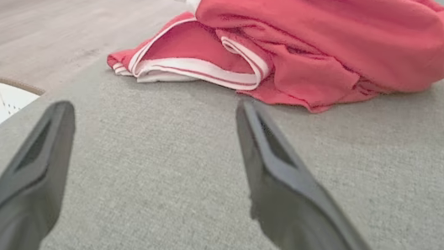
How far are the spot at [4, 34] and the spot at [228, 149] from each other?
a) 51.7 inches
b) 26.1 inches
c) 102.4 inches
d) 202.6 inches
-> a) 51.7 inches
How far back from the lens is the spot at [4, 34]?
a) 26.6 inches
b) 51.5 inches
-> b) 51.5 inches
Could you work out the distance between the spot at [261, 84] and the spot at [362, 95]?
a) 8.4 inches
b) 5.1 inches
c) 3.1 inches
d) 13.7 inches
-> c) 3.1 inches
